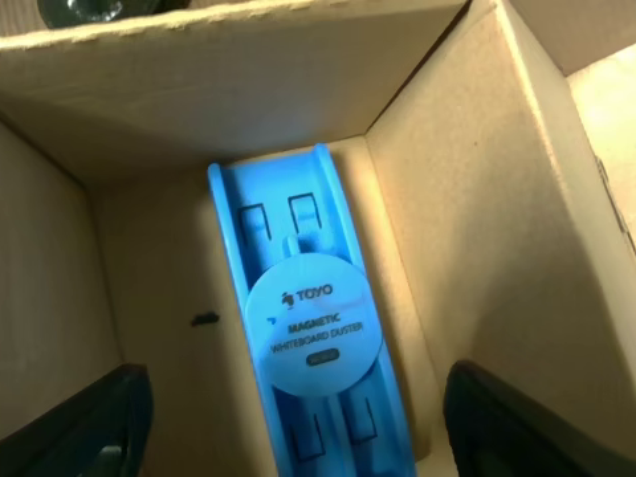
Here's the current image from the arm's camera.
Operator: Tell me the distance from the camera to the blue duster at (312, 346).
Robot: 16.0 cm
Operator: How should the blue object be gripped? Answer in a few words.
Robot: Across its narrow width, by the long sides
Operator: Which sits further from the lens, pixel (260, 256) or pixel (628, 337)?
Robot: pixel (260, 256)
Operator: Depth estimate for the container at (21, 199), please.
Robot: 11.3 cm
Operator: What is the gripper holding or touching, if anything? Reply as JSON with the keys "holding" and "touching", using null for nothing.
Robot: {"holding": null, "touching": null}
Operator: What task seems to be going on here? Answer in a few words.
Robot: Picking or placing a whiteboard duster in a cardboard box
